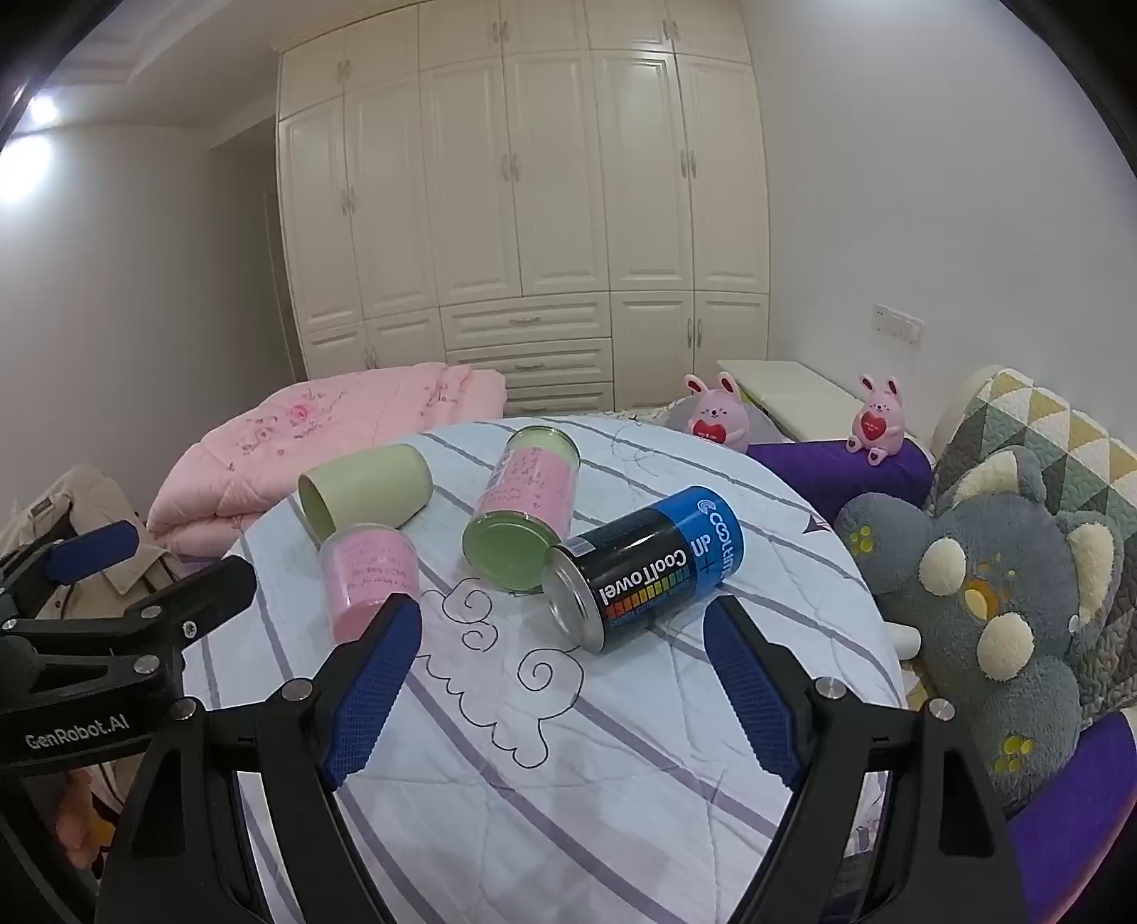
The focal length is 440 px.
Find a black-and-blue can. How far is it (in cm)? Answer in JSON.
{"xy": [641, 566], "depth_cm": 22.1}
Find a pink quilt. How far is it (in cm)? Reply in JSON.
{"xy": [246, 463], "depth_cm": 84.3}
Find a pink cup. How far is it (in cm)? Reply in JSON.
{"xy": [369, 563], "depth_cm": 23.9}
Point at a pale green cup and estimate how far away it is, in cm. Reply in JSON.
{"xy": [384, 485], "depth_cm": 33.1}
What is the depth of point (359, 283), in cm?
177.6
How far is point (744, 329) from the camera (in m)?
1.92
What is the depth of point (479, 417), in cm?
126.6
